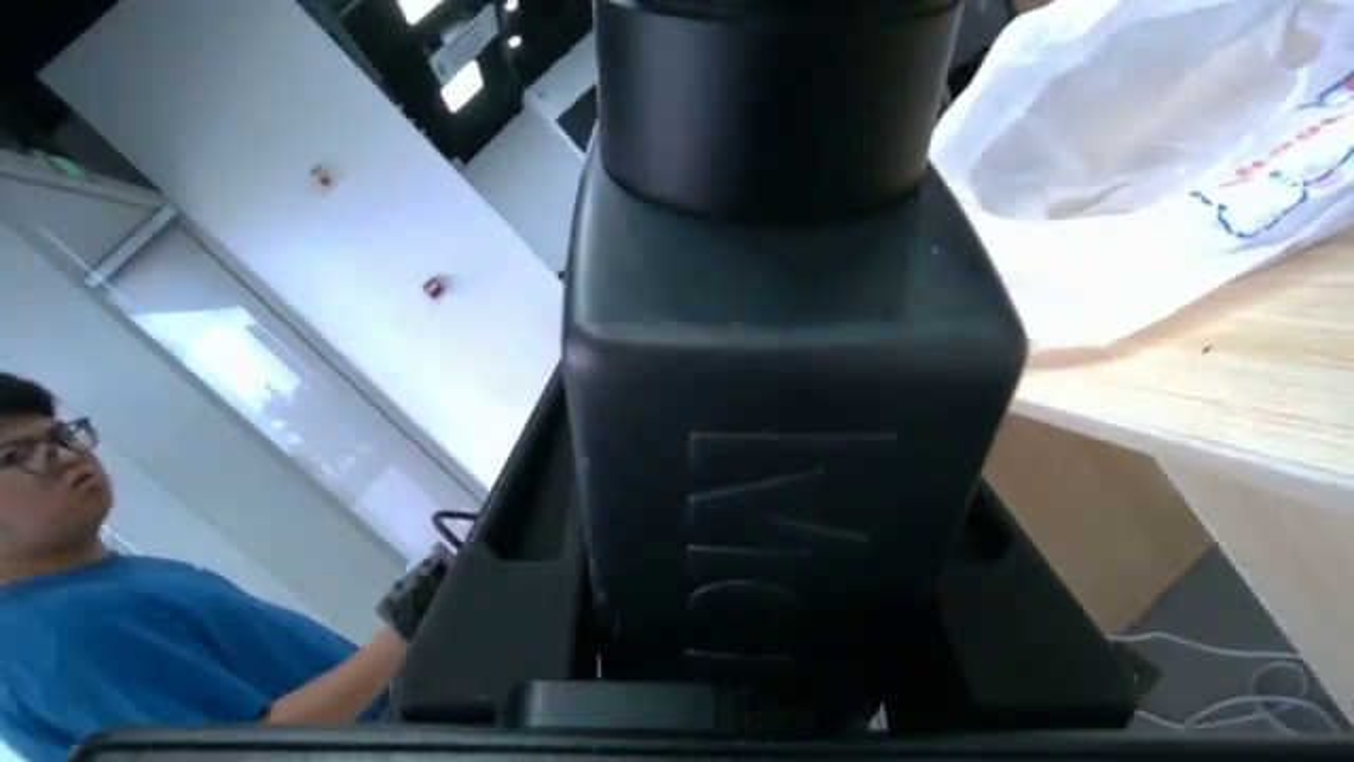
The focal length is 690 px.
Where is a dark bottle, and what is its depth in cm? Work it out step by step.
Location: (796, 337)
Edges: (565, 343), (1025, 343)
Size in the image = 1025 - 565 = 460 px
Physical size ≈ 3.6 cm
Distance from the camera = focal length · physical size / size in the image = 690 · 3.6 / 460 = 5.4 cm
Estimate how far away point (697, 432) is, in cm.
5.7
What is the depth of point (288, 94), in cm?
307.9
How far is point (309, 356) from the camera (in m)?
3.21
